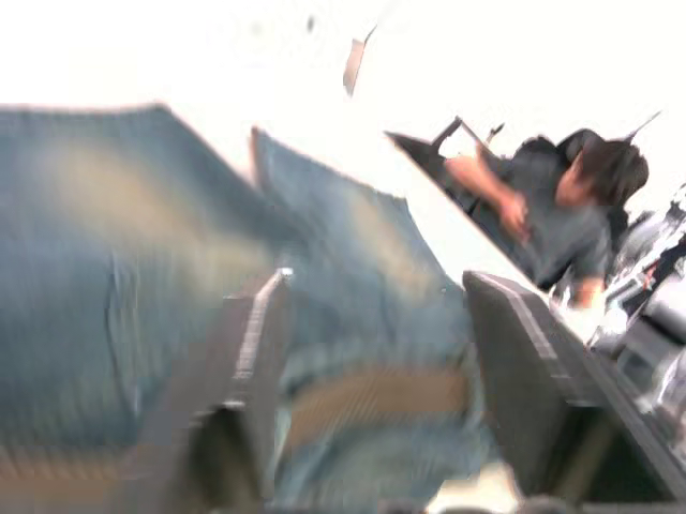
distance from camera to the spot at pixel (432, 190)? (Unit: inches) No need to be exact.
About 28 inches.

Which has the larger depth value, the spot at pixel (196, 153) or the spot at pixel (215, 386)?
The spot at pixel (196, 153).

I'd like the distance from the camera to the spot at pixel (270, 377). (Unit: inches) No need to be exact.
About 3 inches.

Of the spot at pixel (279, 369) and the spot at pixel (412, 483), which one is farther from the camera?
The spot at pixel (412, 483).

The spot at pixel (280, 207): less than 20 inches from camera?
Yes.

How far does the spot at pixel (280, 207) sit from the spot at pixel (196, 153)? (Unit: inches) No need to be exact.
About 3 inches.

